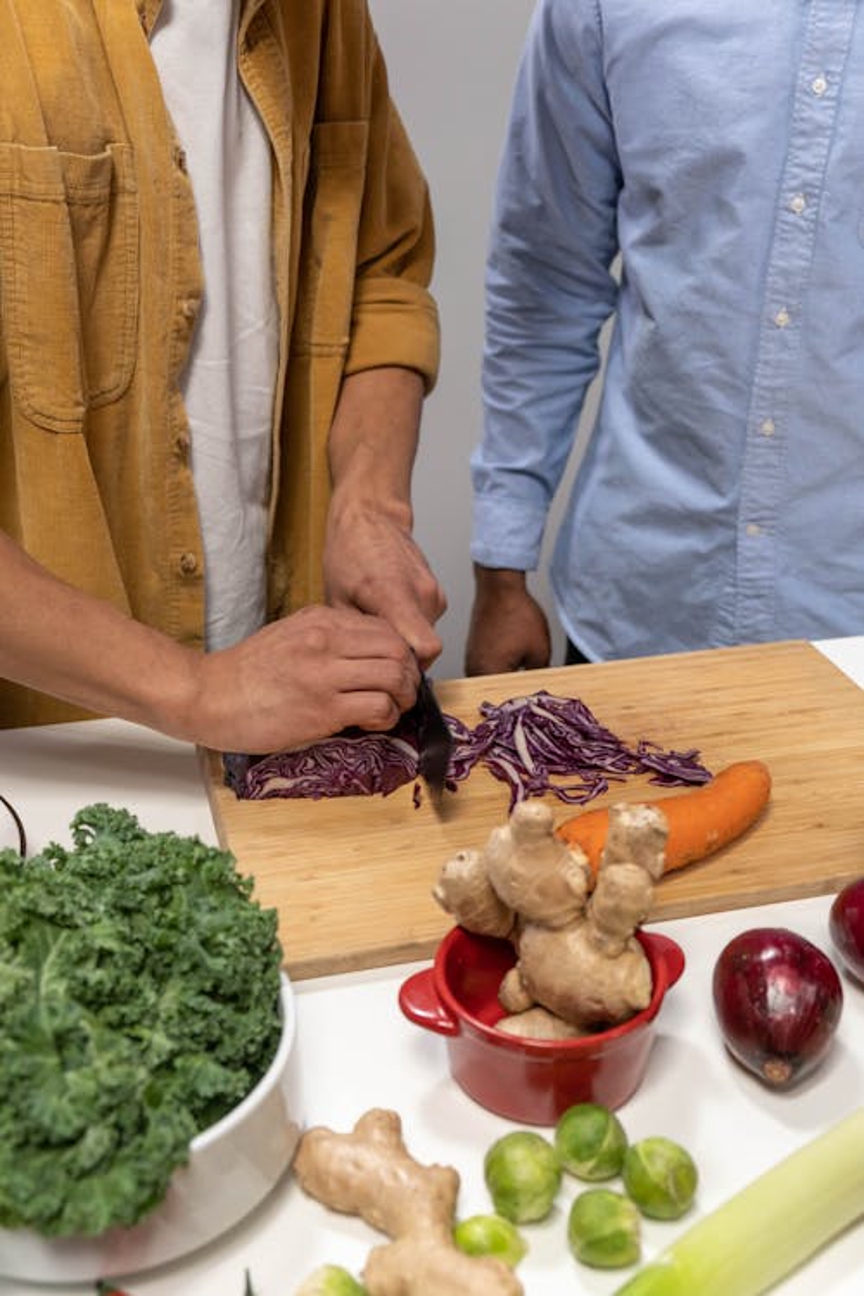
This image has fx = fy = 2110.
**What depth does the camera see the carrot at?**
123.7 cm

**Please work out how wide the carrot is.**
4.0 cm

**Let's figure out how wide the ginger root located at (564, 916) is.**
11.1 cm

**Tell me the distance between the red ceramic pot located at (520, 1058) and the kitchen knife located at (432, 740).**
31.6 cm

